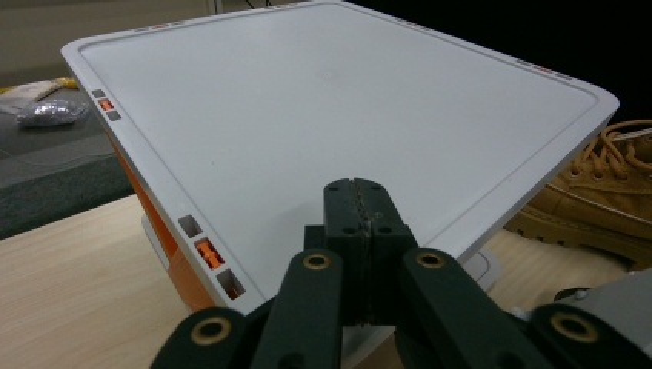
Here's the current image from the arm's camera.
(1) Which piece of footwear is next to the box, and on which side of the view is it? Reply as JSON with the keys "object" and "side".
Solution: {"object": "brown lace-up boot", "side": "right"}
(2) Would you say the point at <302, 260> lies more than 3.6 cm from where the camera is?
Solution: yes
(3) Which of the point at <359, 208> and the white plastic box lid @ <331, 100> is at the greater distance from the camera?
Solution: The white plastic box lid @ <331, 100> is the farther one.
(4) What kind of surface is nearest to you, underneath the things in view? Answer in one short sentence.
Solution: It is a pale, wood-look surface.
(5) Let me know the depth of the point at <618, 275>.
Solution: 31.4 cm.
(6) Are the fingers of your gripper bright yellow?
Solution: No, they're dark, nearly black.
